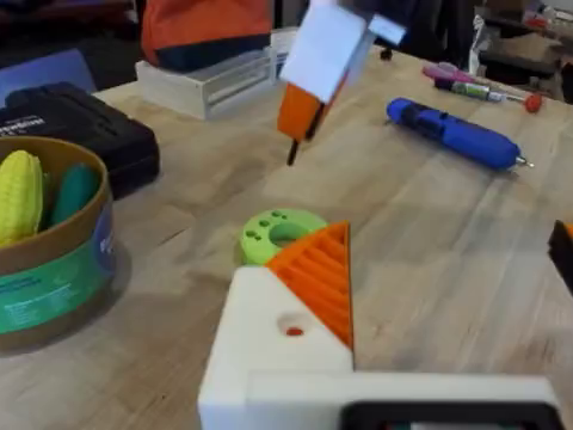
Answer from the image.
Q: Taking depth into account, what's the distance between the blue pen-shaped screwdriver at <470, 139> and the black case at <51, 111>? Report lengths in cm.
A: The blue pen-shaped screwdriver at <470, 139> and the black case at <51, 111> are 49 cm apart.
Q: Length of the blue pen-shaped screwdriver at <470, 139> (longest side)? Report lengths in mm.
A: The overall length of the blue pen-shaped screwdriver at <470, 139> works out to 221 mm.
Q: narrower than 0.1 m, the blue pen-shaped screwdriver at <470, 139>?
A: yes
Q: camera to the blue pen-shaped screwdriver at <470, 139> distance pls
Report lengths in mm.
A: Looking through the camera, the blue pen-shaped screwdriver at <470, 139> is about 588 mm away.
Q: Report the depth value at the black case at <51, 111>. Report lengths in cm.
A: The range from the camera to the black case at <51, 111> is 44 cm.
